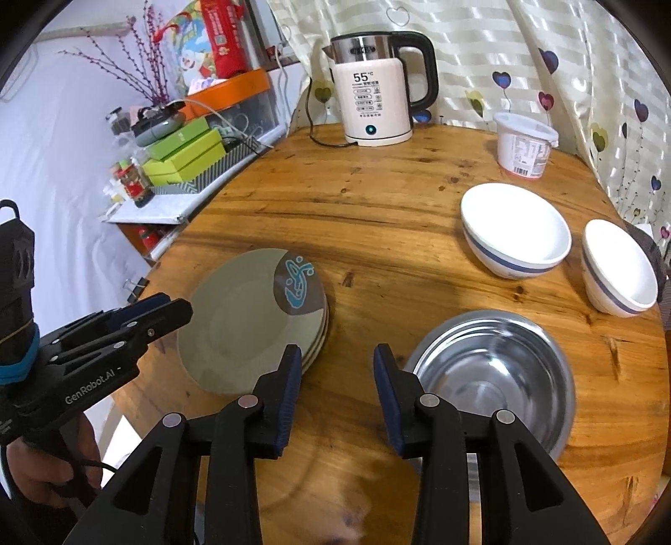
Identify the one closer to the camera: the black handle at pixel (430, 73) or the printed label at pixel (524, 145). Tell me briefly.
The printed label is closer to the camera.
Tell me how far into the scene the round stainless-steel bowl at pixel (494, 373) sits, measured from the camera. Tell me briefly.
Roughly 16.1 cm.
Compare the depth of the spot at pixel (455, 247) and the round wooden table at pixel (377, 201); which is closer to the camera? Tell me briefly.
The spot at pixel (455, 247), I think.
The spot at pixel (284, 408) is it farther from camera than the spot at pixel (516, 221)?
No
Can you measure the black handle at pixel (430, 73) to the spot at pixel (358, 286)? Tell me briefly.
About 43.5 cm apart.
